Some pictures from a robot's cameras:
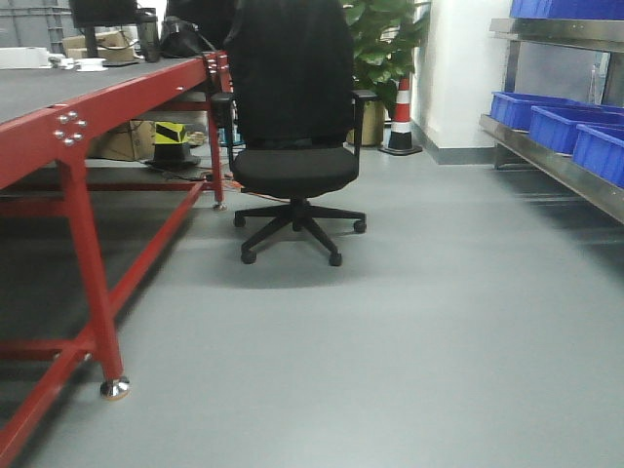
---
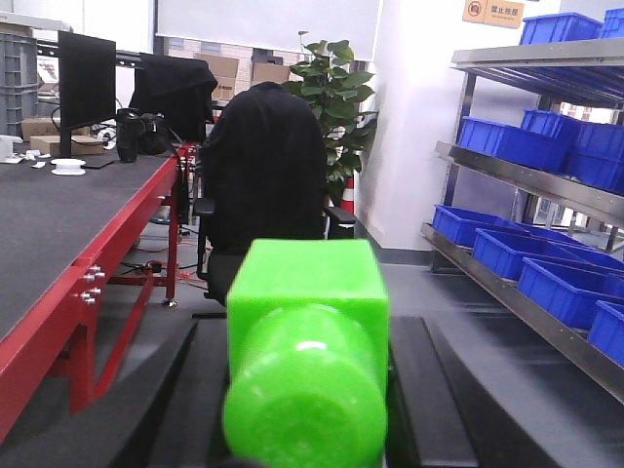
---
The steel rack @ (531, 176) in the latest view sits 2.1 m from the camera.
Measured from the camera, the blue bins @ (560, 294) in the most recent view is 1.9 m away.
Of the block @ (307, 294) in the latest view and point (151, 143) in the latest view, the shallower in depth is the block @ (307, 294) in the latest view.
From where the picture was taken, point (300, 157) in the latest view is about 2.1 m away.
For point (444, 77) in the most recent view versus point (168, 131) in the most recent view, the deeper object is point (444, 77) in the most recent view.
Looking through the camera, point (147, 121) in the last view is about 2.0 m away.
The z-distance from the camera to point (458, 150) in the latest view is 2.6 m.
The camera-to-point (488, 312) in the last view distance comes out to 2.6 m.
